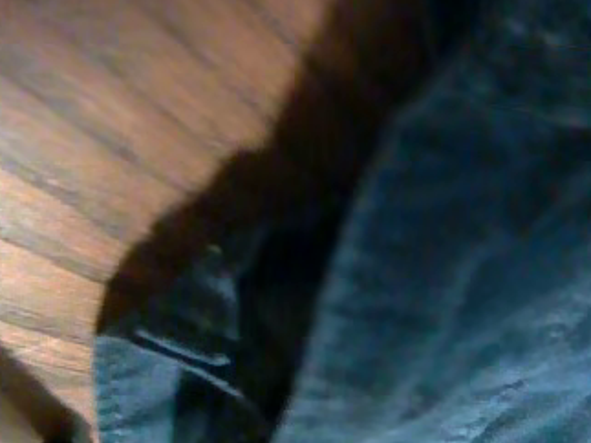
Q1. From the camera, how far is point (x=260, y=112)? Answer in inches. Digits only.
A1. 2.8

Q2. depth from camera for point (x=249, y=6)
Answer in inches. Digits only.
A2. 2.4

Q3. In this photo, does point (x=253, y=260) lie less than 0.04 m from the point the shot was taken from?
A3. No.

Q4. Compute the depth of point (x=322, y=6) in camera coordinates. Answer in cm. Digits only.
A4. 6.5

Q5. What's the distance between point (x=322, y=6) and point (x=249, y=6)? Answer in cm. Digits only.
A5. 0.8

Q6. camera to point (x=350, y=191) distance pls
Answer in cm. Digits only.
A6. 8.4

